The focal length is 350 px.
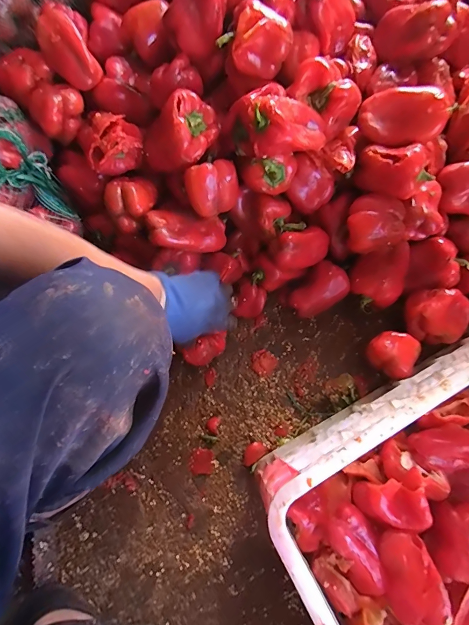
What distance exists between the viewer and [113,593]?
556mm

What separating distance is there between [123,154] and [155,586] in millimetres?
707

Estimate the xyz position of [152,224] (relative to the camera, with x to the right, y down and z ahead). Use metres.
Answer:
(-0.128, -0.139, 0.549)

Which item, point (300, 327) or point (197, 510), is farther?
point (300, 327)

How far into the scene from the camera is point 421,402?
36.1 cm

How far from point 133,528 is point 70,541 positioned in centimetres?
10.4

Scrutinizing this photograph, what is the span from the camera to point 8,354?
22.6 centimetres

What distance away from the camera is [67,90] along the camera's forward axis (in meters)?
0.569

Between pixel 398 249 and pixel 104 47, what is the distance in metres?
0.639

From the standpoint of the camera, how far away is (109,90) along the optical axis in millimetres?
592

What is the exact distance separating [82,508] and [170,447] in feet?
0.568

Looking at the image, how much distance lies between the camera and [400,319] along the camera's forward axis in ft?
2.070

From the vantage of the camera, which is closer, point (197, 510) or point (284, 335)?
point (197, 510)

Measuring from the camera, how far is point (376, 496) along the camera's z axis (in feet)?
1.655

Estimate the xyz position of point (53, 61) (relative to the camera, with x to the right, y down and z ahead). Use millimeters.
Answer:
(-305, -423, 592)

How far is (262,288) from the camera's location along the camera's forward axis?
638 millimetres

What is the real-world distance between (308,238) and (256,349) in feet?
0.741

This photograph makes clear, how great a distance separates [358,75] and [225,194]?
32.2cm

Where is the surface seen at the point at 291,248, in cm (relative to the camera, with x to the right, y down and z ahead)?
(9.5, -10.6, 58.2)

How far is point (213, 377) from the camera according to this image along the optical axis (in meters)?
0.649
